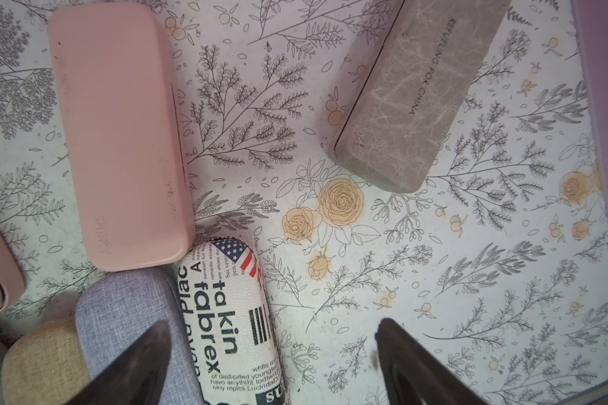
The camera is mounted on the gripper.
Getting the TCP in line with the brown case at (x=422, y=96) takes 97 mm to the right and 79 mm up.
The brown case lies ahead of the gripper tips, along the gripper axis, by 105 mm.
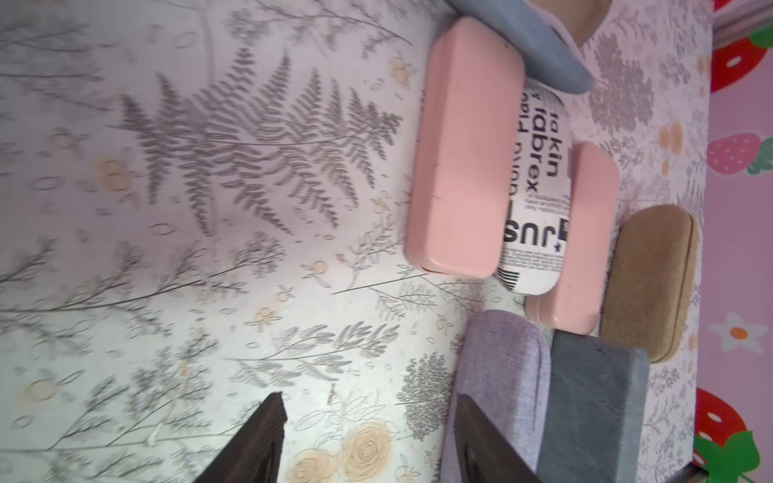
The lilac case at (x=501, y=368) lies ahead of the gripper tips, along the gripper axis, by 67 mm.
